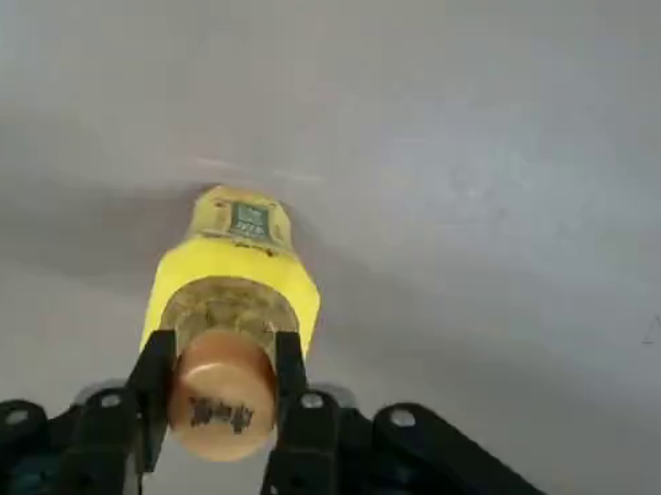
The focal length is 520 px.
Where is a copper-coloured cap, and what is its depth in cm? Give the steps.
Location: (223, 389)
Opposite edges: (221, 332), (221, 460)
Size in pixels = 460 - 332 = 128 px
Physical size: about 3.3 cm
Distance from the camera = focal length * physical size / size in pixels = 520 * 3.3 / 128 = 13.4 cm
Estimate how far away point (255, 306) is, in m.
0.17
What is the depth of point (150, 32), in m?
0.33
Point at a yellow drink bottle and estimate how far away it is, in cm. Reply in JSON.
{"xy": [232, 286], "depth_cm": 17.3}
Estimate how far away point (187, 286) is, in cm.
17.6
